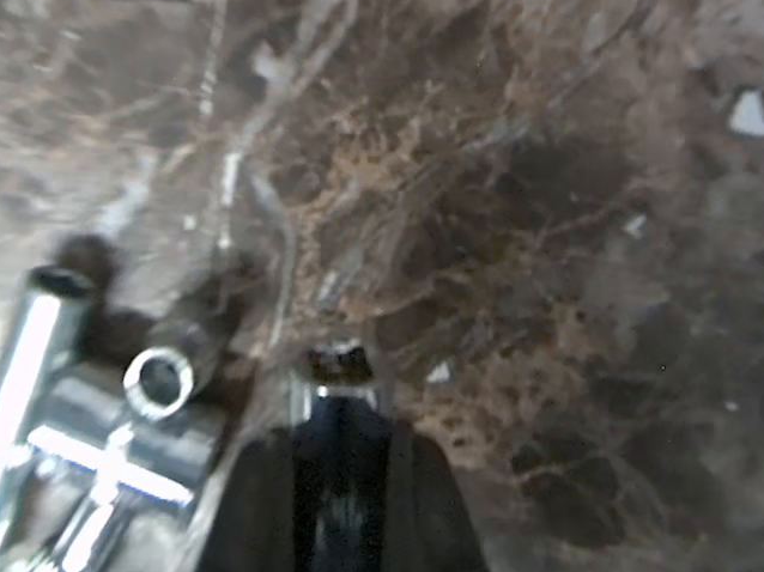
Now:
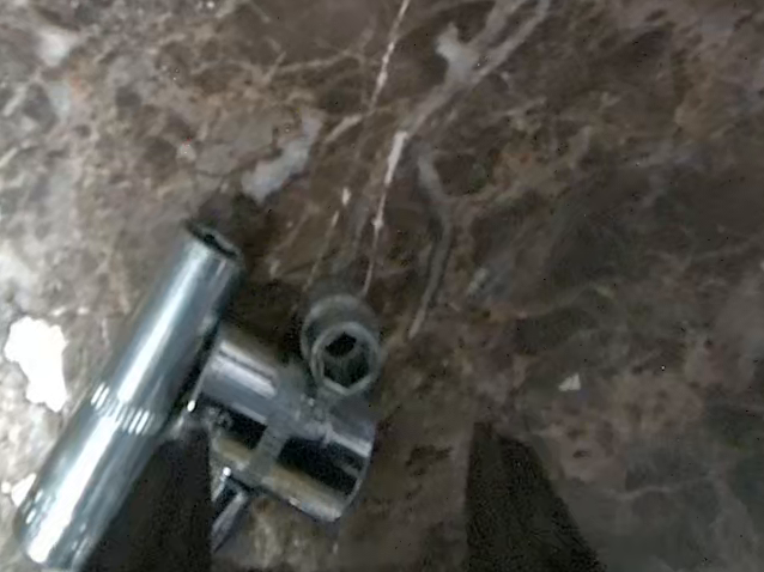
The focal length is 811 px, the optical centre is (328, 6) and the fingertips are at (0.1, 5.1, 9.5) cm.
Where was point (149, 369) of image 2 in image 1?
[26, 408]
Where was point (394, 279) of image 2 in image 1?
[248, 294]
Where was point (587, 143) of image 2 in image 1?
[417, 133]
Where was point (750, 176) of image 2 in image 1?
[596, 139]
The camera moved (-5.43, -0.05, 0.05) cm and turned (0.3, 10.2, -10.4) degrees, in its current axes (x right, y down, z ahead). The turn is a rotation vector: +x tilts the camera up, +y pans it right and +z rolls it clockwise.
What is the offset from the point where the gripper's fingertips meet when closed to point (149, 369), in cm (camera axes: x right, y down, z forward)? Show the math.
Same point in image 1: (26, 408)
Lens distortion: small
With the camera's turn undone = (26, 408) rotated by (-0.3, -10.2, 10.4) degrees = (-231, 372)
Disparity in x = -231 - 149 = -380 px
Pixels from centre = -231 - 328 = -559 px
Depth = (focal length × move right - pixels from centre × move ahead) / disparity = (811 × (-5.43) - (-559) × 0.05) / (-380) = (-4403.73 - (-27.95)) / (-380) = -4375.78 / (-380) = 11.5 cm
Right of the camera ≈ -2.6 cm
Down from the camera ≈ 4.8 cm
From the fingertips = (right, down, depth) - fingertips = (-2.6, 4.8, 11.5) - (0.1, 5.1, 9.5) = (-2.7, -0.3, 2.0) cm
Would closing now pinch that exact spot? no
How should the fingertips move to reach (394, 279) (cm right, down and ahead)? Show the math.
Same point in image 1: (248, 294)
Lens distortion: small
With the camera's turn undone = (248, 294) rotated by (-0.3, -10.2, 10.4) degrees = (44, 277)
Disparity in x = 44 - 394 = -350 px
Pixels from centre = 44 - 328 = -284 px
Depth = (focal length × move right - pixels from centre × move ahead) / disparity = (811 × (-5.43) - (-284) × 0.05) / (-350) = (-4403.73 - (-14.2)) / (-350) = -4389.53 / (-350) = 12.5 cm
Right of the camera ≈ 1.0 cm
Down from the camera ≈ 3.9 cm
From the fingertips = (right, down, depth) - fingertips = (1.0, 3.9, 12.5) - (0.1, 5.1, 9.5) = (0.9, -1.2, 3.0) cm
Would closing now pinch that exact spot? no
